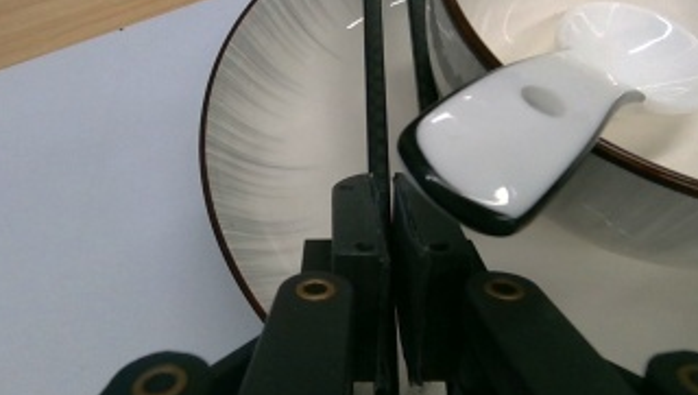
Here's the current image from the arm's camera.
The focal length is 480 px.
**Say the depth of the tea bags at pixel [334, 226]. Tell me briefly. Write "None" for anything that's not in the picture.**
None

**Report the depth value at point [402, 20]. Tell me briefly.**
The camera is 16 centimetres from point [402, 20].

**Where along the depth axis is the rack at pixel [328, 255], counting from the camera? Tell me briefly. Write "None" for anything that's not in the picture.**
None

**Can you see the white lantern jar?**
Nope

